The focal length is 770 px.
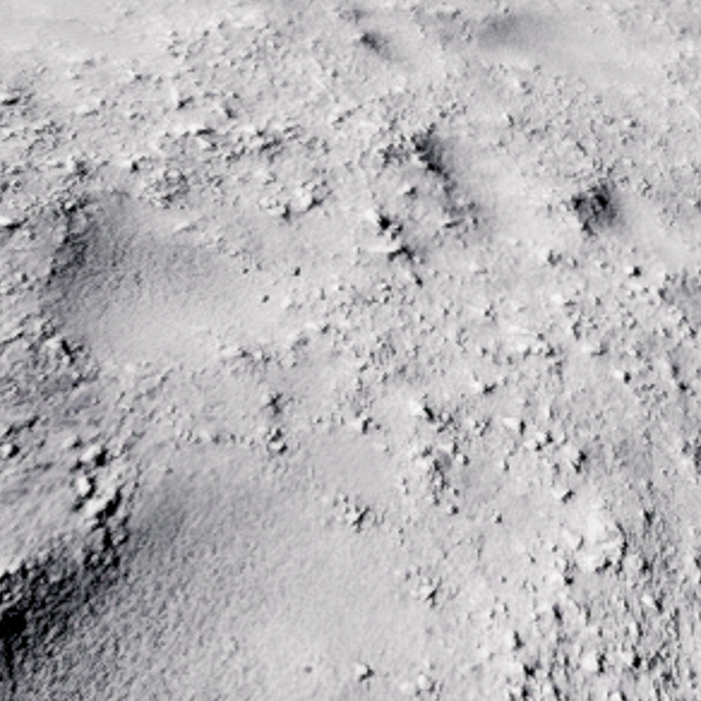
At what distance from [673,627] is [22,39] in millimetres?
4388

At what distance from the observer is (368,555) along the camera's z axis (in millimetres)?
2615

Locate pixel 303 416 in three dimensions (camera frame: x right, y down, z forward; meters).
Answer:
(-0.17, 0.27, 3.03)

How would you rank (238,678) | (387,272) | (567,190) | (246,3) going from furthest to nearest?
(246,3) > (567,190) > (387,272) > (238,678)

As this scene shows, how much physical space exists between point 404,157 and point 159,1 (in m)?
2.00

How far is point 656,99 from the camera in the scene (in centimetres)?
625

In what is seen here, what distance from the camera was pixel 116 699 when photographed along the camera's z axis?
6.83 feet

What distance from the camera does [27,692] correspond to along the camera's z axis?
205 cm

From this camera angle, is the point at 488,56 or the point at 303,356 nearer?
the point at 303,356

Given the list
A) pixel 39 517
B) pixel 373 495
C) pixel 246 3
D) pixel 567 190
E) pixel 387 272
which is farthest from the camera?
pixel 246 3

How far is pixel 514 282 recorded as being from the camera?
4.00 meters

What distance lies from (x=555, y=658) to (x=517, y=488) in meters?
0.72

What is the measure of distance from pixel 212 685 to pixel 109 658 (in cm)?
29

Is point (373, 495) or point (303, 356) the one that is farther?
point (303, 356)

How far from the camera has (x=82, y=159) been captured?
390cm

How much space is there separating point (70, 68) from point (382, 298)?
218cm

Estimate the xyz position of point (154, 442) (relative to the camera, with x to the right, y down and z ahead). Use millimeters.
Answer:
(-666, 341, 2765)

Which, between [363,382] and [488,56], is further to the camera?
[488,56]

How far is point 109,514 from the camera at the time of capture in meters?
2.51

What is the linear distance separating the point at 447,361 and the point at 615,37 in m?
4.90

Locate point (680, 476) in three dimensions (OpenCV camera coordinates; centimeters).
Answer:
(147, 56, 320)

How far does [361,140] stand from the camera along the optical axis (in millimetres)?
4692

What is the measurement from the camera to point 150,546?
2457 millimetres
